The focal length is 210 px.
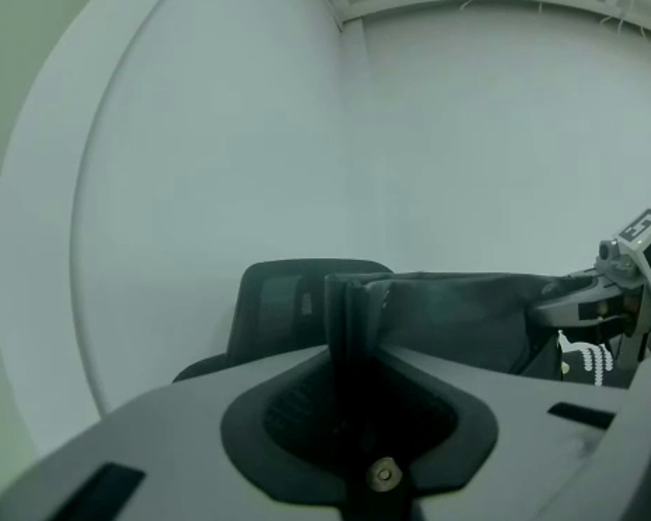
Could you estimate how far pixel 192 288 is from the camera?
1.172 ft

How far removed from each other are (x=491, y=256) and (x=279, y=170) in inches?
39.99

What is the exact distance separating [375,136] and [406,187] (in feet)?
1.151

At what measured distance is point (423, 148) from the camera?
98.1 cm

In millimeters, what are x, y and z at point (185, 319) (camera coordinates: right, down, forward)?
(-244, 105, 341)

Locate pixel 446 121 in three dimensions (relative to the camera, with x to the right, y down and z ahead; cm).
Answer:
(65.7, -77.1, 90.9)

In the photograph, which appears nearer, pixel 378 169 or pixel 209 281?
pixel 209 281

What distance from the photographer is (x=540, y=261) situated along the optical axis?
0.732 meters

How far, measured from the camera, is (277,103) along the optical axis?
0.550 metres

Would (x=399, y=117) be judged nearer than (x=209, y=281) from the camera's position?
No

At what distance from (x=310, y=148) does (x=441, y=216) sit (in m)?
0.715

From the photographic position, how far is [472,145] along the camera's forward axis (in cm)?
86.0

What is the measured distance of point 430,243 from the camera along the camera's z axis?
3.249 feet

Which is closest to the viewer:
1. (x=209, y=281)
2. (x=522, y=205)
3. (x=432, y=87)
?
(x=209, y=281)

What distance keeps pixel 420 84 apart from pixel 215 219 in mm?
1369

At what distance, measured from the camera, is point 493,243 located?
847 mm

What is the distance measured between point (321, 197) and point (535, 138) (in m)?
1.188

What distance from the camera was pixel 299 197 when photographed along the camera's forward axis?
2.207 feet

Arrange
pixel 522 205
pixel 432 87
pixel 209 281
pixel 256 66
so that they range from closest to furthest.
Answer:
1. pixel 209 281
2. pixel 256 66
3. pixel 522 205
4. pixel 432 87

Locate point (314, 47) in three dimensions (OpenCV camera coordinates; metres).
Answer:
(-0.086, -1.013, 0.738)

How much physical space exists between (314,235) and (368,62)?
4.329 ft

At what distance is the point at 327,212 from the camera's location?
0.850 meters

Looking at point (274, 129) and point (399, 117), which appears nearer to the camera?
point (274, 129)
